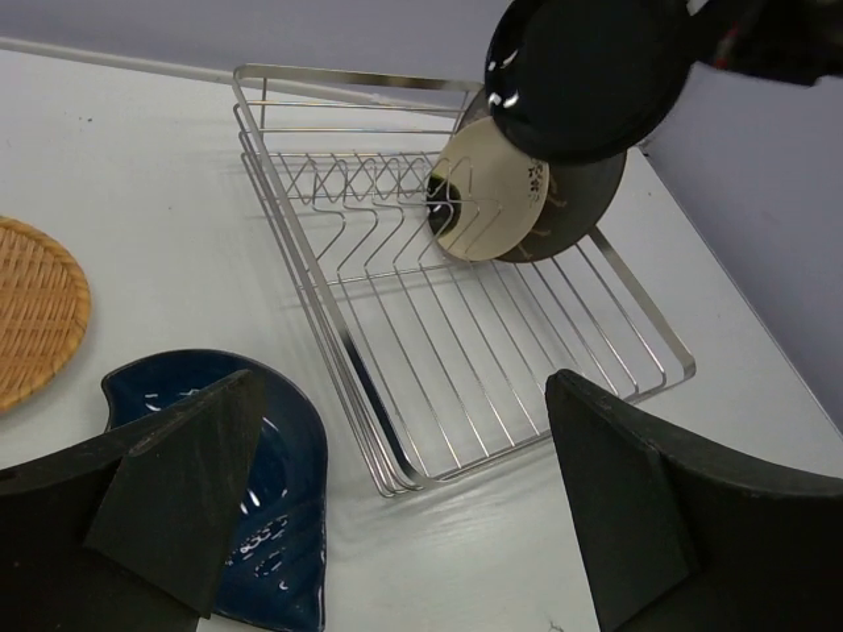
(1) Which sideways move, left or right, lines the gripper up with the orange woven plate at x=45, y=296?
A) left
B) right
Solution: A)
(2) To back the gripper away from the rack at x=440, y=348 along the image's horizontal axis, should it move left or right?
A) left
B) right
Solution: A)
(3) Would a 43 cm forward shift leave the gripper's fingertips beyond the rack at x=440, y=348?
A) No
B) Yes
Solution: B)
